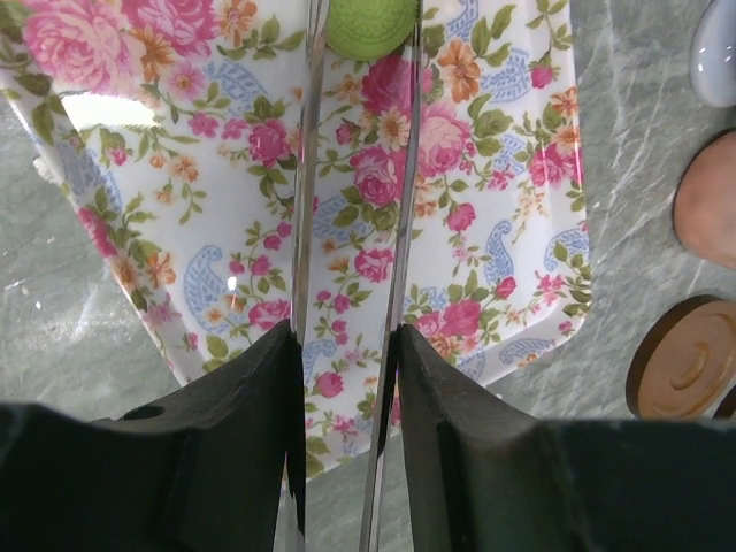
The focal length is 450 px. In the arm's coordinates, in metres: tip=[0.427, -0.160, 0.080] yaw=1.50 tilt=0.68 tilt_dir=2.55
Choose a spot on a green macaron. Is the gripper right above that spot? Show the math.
Green macaron: pixel (366, 29)
Going straight down, the gripper lands at: (304, 281)
Error right in the picture ≈ 0.025 m
Error up in the picture ≈ 0.101 m
Picture right, in the arm's axes = (cos(yaw), sin(yaw)) = (cos(1.50), sin(1.50)) = (0.071, 0.997)
Picture up, in the arm's axes = (-sin(yaw), cos(yaw)) = (-0.997, 0.071)
Move = error right × picture right + error up × picture up = 0.025 × (0.071, 0.997) + 0.101 × (-0.997, 0.071) = (-0.099, 0.032) m
Target = tip + move = (0.427, -0.160) + (-0.099, 0.032) = (0.328, -0.128) m
Distance to move = √((-0.099)² + 0.032²) = 0.104 m
Lined up (within 0.02 m)? 0.104 ≥ 0.02, so no
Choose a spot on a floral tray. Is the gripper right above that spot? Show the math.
Floral tray: pixel (156, 106)
Going straight down, the gripper lands at: (304, 281)
Error right in the picture ≈ -0.052 m
Error up in the picture ≈ 0.072 m
Picture right, in the arm's axes = (cos(yaw), sin(yaw)) = (cos(1.50), sin(1.50)) = (0.071, 0.997)
Picture up, in the arm's axes = (-sin(yaw), cos(yaw)) = (-0.997, 0.071)
Move = error right × picture right + error up × picture up = -0.052 × (0.071, 0.997) + 0.072 × (-0.997, 0.071) = (-0.075, -0.047) m
Target = tip + move = (0.427, -0.160) + (-0.075, -0.047) = (0.352, -0.207) m
Distance to move = √((-0.075)² + (-0.047)²) = 0.089 m
Lined up (within 0.02 m)? 0.089 ≥ 0.02, so no
